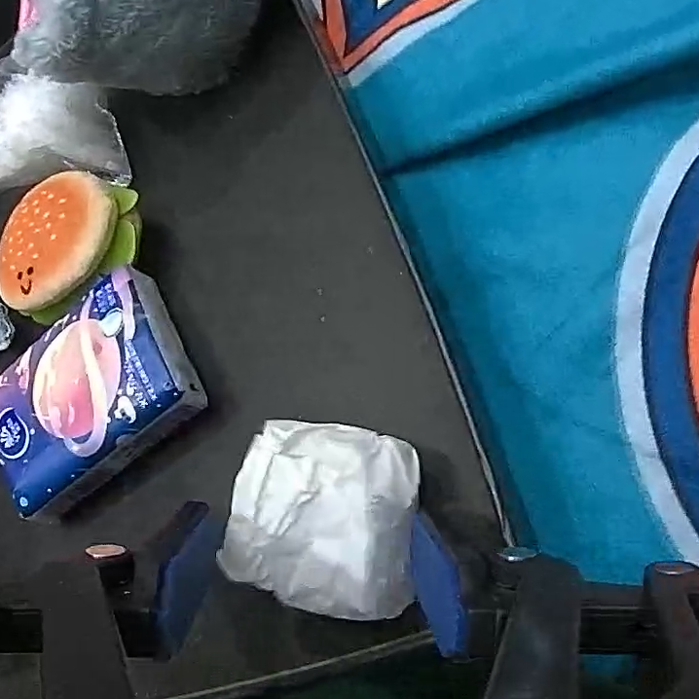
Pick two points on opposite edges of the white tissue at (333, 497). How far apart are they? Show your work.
Actual size: about 3.7 cm
Opposite edges: (308, 611), (350, 427)
Size in the image = sqrt((350 - 308)^2 + (611 - 427)^2) = 189 px
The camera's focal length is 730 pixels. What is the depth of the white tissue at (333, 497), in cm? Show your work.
Distance from the camera = focal length * actual size / size in the image = 730 * 3.7 / 189 = 14.3 cm
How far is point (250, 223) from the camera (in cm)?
22.2
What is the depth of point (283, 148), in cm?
22.5
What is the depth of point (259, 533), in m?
0.13
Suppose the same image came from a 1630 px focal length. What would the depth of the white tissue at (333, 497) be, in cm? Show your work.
Distance from the camera = focal length * actual size / size in the image = 1630 * 3.7 / 189 = 31.9 cm
